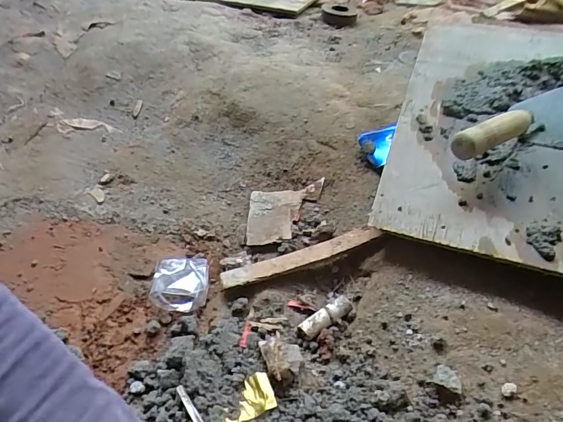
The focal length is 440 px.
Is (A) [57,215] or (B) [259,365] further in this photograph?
(A) [57,215]

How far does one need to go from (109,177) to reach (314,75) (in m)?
0.36

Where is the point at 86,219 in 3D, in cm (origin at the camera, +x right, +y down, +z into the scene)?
(-26.4, 1.1, 59.5)

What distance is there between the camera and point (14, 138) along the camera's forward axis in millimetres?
688

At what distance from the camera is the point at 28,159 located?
663 millimetres

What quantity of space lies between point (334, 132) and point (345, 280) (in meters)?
0.22

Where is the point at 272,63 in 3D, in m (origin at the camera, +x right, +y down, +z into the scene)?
(-0.016, -0.253, 0.754)

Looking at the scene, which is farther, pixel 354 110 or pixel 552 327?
pixel 354 110

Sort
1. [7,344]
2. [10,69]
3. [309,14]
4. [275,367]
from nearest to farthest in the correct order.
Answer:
[7,344] → [275,367] → [10,69] → [309,14]

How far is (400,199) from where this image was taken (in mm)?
518

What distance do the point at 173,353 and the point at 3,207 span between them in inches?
13.44

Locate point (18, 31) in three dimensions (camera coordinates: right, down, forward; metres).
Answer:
(-0.477, -0.327, 0.799)

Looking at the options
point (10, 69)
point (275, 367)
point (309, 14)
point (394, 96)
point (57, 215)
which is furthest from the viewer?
point (309, 14)

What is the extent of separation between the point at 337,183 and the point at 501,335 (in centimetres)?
26.8

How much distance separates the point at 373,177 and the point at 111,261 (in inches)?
13.91

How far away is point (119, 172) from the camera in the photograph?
0.64m

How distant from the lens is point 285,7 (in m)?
1.01

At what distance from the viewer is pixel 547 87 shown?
62.3 centimetres

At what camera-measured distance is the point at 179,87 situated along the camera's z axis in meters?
0.73

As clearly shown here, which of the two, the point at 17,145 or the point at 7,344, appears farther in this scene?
the point at 17,145

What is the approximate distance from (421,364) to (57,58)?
767mm

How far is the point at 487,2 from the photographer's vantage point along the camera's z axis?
3.086 ft

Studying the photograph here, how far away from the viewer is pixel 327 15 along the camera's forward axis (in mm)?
928
